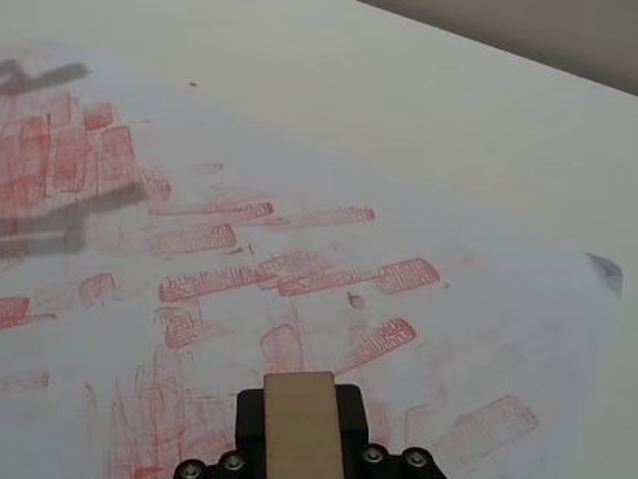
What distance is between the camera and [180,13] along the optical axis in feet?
1.053

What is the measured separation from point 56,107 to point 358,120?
0.134 m

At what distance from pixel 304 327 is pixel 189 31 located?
0.184m

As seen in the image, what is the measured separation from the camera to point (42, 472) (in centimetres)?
16.5

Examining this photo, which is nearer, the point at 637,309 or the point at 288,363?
the point at 288,363

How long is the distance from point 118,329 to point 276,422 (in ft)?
0.253

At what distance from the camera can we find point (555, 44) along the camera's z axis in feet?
1.066

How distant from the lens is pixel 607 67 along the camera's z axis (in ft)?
1.043

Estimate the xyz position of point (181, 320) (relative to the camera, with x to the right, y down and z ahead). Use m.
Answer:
(-0.046, 0.027, 0.200)

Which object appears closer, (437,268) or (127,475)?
(127,475)

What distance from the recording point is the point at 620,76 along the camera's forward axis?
12.52 inches

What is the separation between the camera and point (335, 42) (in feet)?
1.034

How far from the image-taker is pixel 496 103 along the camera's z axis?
29.0 centimetres

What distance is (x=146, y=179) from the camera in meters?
0.241

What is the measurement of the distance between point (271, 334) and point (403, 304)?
0.047 metres

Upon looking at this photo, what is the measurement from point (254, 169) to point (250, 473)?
0.450 feet

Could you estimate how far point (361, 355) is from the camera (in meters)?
0.197

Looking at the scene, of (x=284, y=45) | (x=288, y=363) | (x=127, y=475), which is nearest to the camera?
(x=127, y=475)

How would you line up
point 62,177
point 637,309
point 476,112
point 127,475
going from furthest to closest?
point 476,112 > point 62,177 > point 637,309 > point 127,475

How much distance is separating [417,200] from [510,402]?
0.286ft

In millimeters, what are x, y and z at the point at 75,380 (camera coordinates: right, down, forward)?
(-76, 44, 184)

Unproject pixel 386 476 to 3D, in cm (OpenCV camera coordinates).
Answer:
(1.5, 5.4, 13.8)

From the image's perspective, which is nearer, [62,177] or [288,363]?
[288,363]
